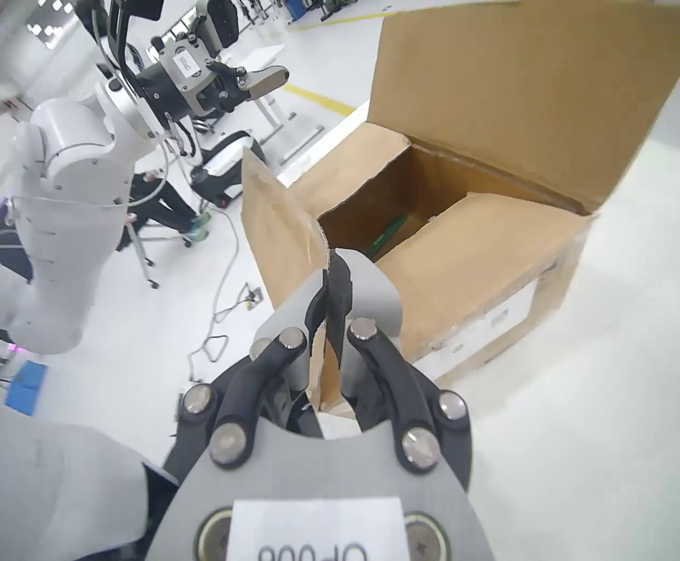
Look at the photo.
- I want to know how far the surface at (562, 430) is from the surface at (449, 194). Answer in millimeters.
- ~261 millimeters
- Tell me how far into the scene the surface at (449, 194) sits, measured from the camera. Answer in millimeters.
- ~284 millimeters
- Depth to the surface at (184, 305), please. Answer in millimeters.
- ~1781 millimeters
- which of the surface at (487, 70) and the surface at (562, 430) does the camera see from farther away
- the surface at (562, 430)
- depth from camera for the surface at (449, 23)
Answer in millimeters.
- ~204 millimeters
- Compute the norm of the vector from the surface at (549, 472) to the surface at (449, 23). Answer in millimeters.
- ~411 millimeters
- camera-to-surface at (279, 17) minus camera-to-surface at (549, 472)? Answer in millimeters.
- ~5357 millimeters
